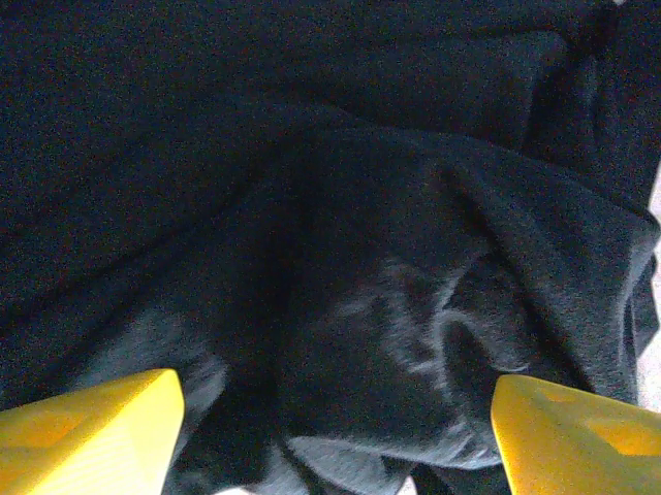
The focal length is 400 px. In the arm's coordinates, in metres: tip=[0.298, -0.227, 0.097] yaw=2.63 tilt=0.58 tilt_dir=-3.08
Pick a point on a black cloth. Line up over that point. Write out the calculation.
Black cloth: pixel (345, 211)
Going straight down, the gripper lands at: (293, 353)
Error right in the picture ≈ 0.016 m
Error up in the picture ≈ 0.040 m
Picture right, in the arm's axes = (cos(yaw), sin(yaw)) = (cos(2.63), sin(2.63)) = (-0.872, 0.490)
Picture up, in the arm's axes = (-sin(yaw), cos(yaw)) = (-0.490, -0.872)
Move = error right * picture right + error up * picture up = 0.016 * (-0.872, 0.490) + 0.040 * (-0.490, -0.872) = (-0.034, -0.027) m
Goal = tip + move = (0.298, -0.227) + (-0.034, -0.027) = (0.264, -0.254) m
Length of the move = sqrt((-0.034)^2 + (-0.027)^2) = 0.043 m
Already lined up (within 0.02 m)? 0.043 >= 0.02, so no
